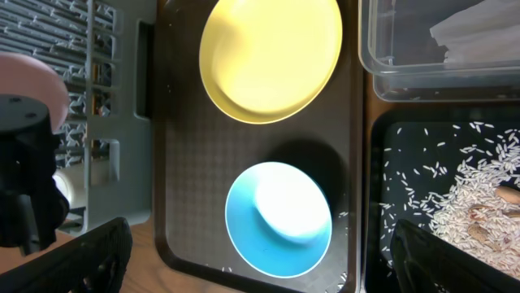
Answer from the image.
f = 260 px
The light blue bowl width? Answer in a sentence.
The breadth of the light blue bowl is about 11.4 cm.

